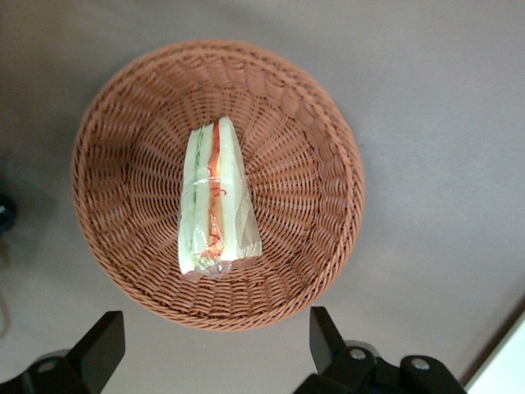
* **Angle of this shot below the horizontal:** 76 deg
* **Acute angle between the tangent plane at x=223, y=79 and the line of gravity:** 30 deg
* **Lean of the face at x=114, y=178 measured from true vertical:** 28 deg
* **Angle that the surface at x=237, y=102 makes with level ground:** 7 deg
